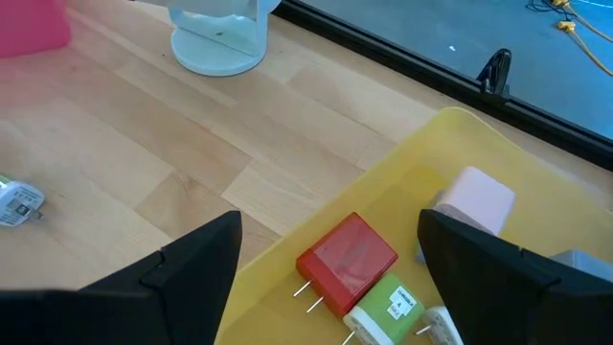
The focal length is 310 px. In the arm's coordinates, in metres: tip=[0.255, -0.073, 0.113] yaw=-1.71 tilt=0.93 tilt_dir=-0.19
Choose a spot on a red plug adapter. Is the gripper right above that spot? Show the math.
Red plug adapter: pixel (341, 266)
Going straight down, the gripper lands at: (308, 298)
Offset right in the image: about 0.019 m
Offset up in the image: about 0.014 m
Image right, in the arm's axes = (cos(yaw), sin(yaw)) = (cos(-1.71), sin(-1.71)) = (-0.139, -0.990)
Image up, in the arm's axes = (-sin(yaw), cos(yaw)) = (0.990, -0.139)
Move = offset right * image right + offset up * image up = 0.019 * (-0.139, -0.990) + 0.014 * (0.990, -0.139) = (0.011, -0.021) m
Goal = tip + move = (0.255, -0.073) + (0.011, -0.021) = (0.266, -0.094) m
Length of the move = sqrt(0.011^2 + (-0.021)^2) = 0.024 m
Lined up (within 0.02 m)? 0.024 >= 0.02, so no
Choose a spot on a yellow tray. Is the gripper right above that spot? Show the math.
Yellow tray: pixel (558, 221)
Going straight down, the gripper lands at: (308, 298)
Offset right in the image: about 0.225 m
Offset up in the image: about 0.067 m
Image right, in the arm's axes = (cos(yaw), sin(yaw)) = (cos(-1.71), sin(-1.71)) = (-0.139, -0.990)
Image up, in the arm's axes = (-sin(yaw), cos(yaw)) = (0.990, -0.139)
Move = offset right * image right + offset up * image up = 0.225 * (-0.139, -0.990) + 0.067 * (0.990, -0.139) = (0.035, -0.232) m
Goal = tip + move = (0.255, -0.073) + (0.035, -0.232) = (0.290, -0.305) m
Length of the move = sqrt(0.035^2 + (-0.232)^2) = 0.235 m
Lined up (within 0.02 m)? 0.235 >= 0.02, so no
